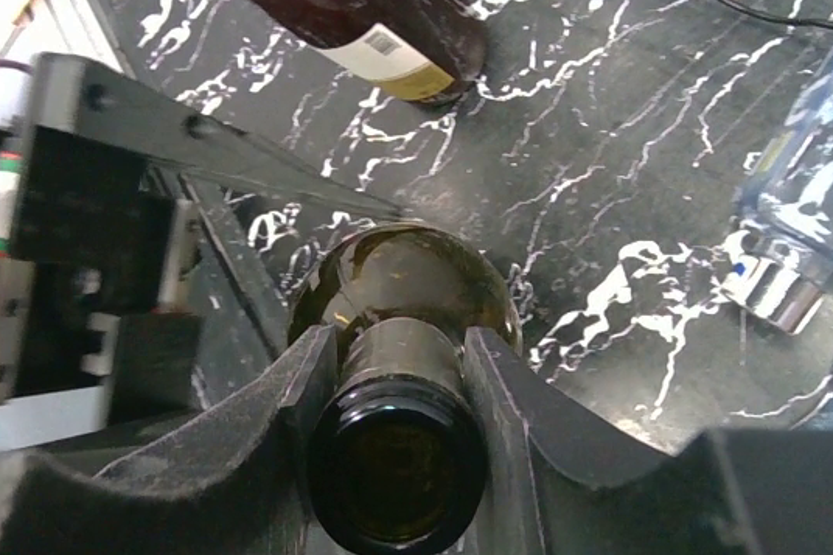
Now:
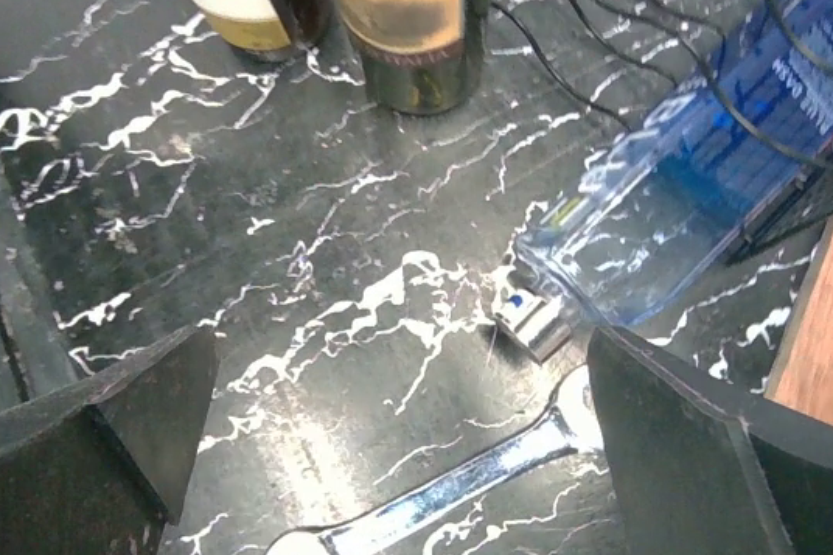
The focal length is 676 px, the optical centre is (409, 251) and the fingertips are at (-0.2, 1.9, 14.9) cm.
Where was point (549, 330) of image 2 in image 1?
[791, 295]
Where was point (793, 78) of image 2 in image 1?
out of view
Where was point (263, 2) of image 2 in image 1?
[410, 54]
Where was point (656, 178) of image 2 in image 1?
out of view
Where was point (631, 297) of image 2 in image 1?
out of view
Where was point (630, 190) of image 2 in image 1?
out of view
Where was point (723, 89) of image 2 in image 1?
out of view
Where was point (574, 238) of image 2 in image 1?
[791, 181]
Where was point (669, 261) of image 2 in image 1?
out of view
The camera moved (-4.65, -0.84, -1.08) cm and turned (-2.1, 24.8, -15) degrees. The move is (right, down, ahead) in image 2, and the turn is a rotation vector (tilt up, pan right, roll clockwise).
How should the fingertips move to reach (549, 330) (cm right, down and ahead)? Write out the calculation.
Same point in image 1: (791, 295)
Lens distortion: small
Corrected for the turn = (791, 295) rotated by (2.1, -24.8, 15) degrees = (449, 316)
Shift in x = 449 − 549 = -100 px
Pixels from centre = 449 − 409 = 40 px
Depth = (focal length × move right − pixels from centre × move ahead) ÷ shift = (676 × (-4.65) − 40 × (-1.08)) ÷ (-100) = (-3143.4 − (-43.2)) ÷ (-100) = -3100.2 ÷ (-100) = 31.0 cm
Right of the camera = (x − centre x) × depth ÷ focal length = (549 − 409) × 31.0 ÷ 676 = 6.4 cm
Down from the camera = (y − centre y) × depth ÷ focal length = (330 − 251) × 31.0 ÷ 676 = 3.6 cm
Offset = (right, down, depth) − fingertips = (6.4, 3.6, 31.0) − (-0.2, 1.9, 14.9) = (6.6, 1.7, 16.1) cm
Would the fingertips close on that exact spot? no
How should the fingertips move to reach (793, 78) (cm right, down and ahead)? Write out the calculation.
Same point in image 1: out of view, so can't triangulate
Estimated depth ≈ 30.9 cm
Right of the camera ≈ 17.7 cm
Down from the camera ≈ -8.0 cm
Offset = (right, down, depth) − fingertips = (17.7, -8.0, 30.9) − (-0.2, 1.9, 14.9) = (17.9, -9.9, 16.0) cm
Would the fingertips close on that exact spot? no
